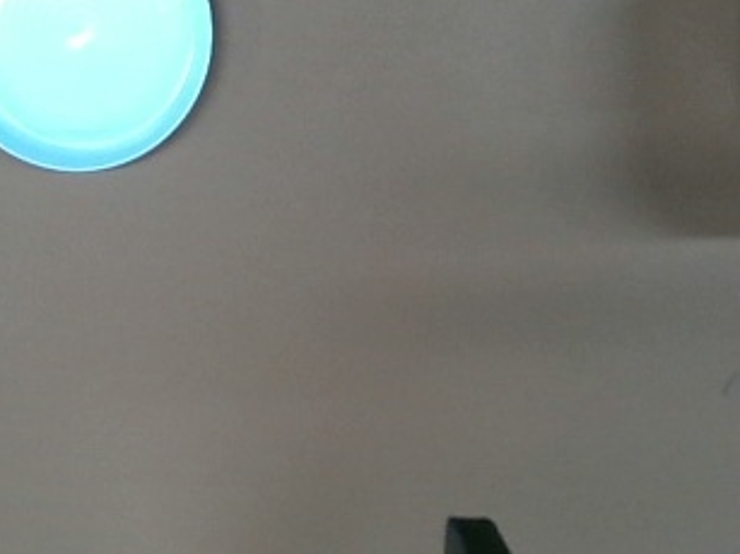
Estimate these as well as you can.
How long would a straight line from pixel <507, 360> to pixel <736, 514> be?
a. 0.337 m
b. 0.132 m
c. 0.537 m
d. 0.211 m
d
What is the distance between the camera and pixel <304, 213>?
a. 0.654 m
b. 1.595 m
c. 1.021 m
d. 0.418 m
a
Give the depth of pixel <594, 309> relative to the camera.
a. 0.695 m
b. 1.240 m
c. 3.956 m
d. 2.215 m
a
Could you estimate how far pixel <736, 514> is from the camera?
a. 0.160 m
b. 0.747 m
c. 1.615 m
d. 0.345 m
b
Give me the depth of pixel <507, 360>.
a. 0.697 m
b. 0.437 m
a
